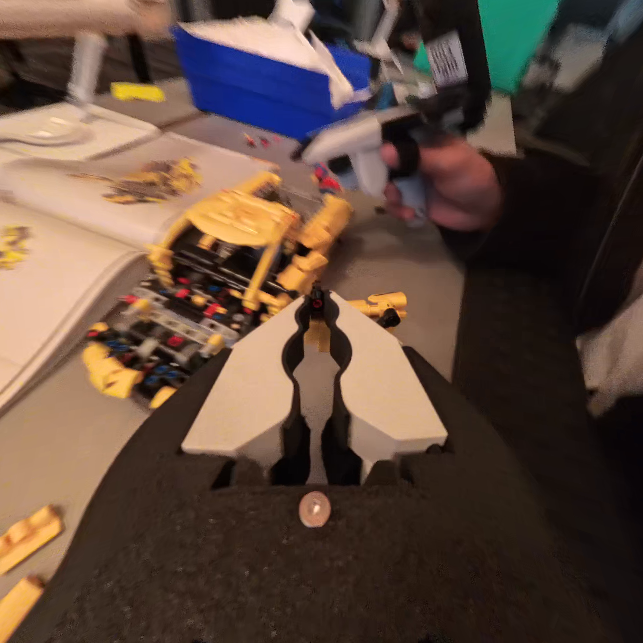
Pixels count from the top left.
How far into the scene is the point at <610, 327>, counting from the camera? approximately 9.5 in
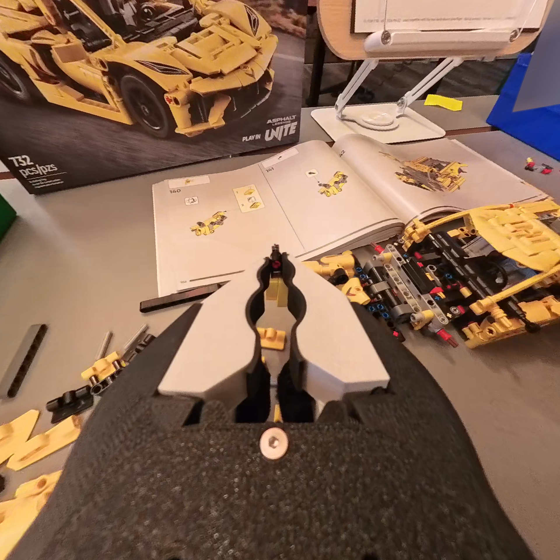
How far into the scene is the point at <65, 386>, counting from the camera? approximately 6.7 in
